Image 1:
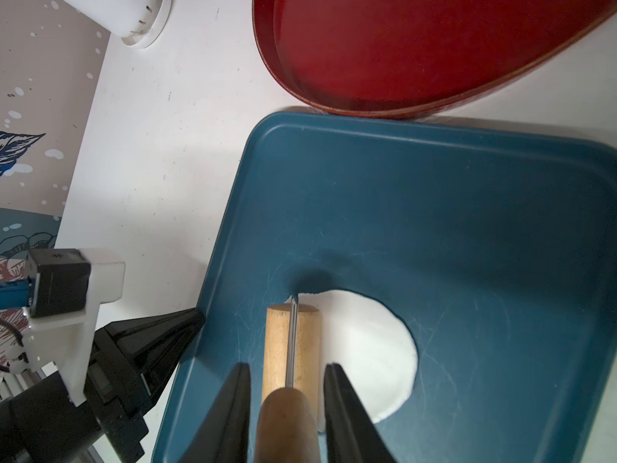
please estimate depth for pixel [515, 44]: Looks like 7.0 in.
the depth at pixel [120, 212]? Approximately 14.1 in.
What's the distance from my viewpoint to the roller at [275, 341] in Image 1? It's 6.7 in away.
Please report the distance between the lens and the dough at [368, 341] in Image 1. 7.5 in, roughly.
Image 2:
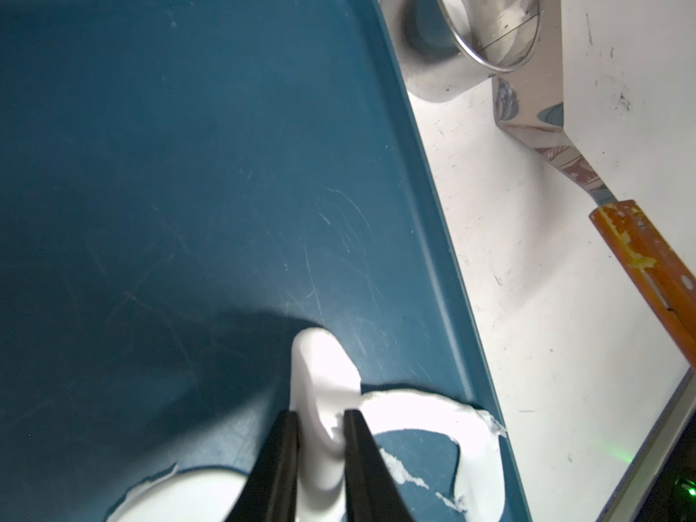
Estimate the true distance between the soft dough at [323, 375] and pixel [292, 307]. Estimated: 1.1 in.
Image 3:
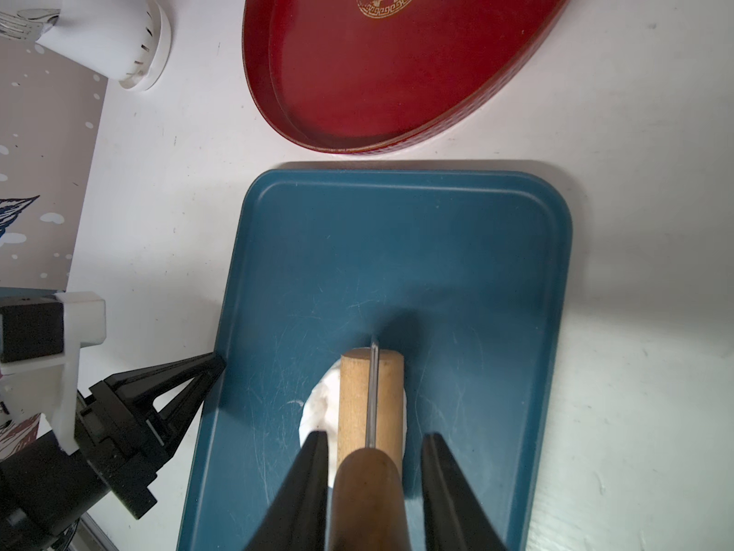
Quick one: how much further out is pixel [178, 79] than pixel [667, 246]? 9.9 in farther.
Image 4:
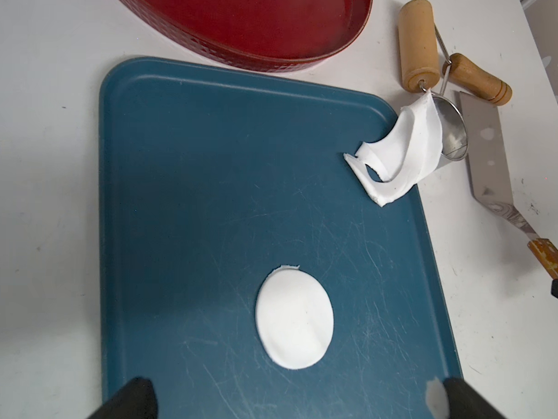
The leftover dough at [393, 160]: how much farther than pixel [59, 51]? Close to 3.1 in.
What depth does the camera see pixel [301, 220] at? That's 9.8 in.
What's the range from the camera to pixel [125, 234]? Roughly 7.8 in.
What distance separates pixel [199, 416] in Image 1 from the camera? That's 9.7 in.
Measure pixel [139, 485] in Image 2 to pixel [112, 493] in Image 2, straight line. The distance is about 0.3 in.
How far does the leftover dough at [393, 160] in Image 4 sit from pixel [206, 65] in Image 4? About 7.4 in apart.
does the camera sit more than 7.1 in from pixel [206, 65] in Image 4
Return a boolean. True
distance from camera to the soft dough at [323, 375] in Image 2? Estimated at 4.7 in.
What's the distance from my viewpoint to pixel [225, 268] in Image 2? 4.1 in.
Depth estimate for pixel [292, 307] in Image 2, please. Approximately 4.6 in.
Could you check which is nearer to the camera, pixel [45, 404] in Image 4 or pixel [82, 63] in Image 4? pixel [45, 404] in Image 4
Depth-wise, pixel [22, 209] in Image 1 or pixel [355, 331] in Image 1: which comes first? Pixel [355, 331] in Image 1 is nearer.
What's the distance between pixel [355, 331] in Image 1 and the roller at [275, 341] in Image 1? They're about 2.4 in apart.
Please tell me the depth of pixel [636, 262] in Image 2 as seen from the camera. About 6.1 in.
